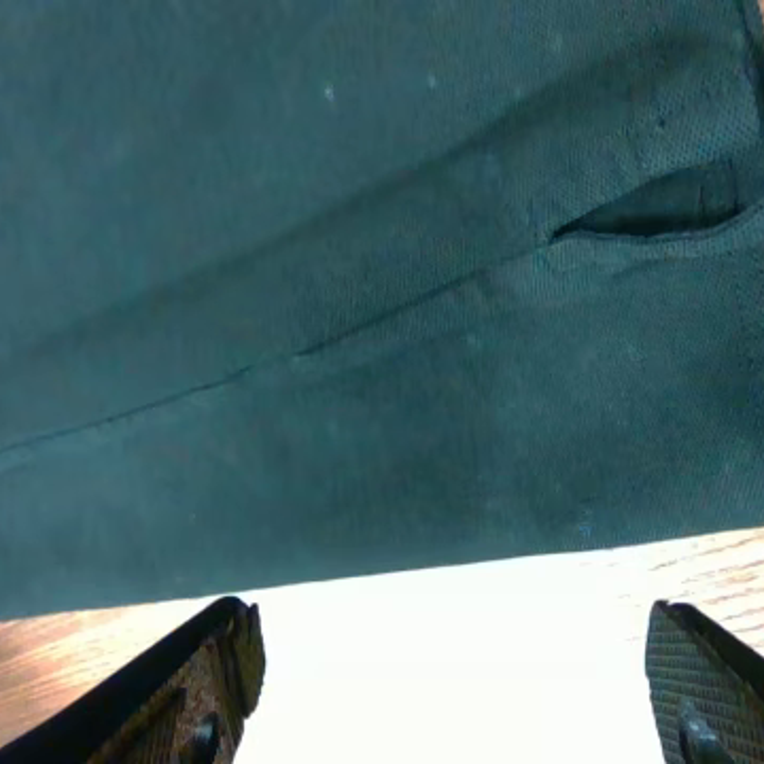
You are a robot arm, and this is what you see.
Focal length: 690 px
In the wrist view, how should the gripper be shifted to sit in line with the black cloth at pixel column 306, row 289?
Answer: 4.1 cm left; 1.5 cm up.
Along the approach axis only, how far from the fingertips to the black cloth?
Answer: Approx. 11.1 cm.
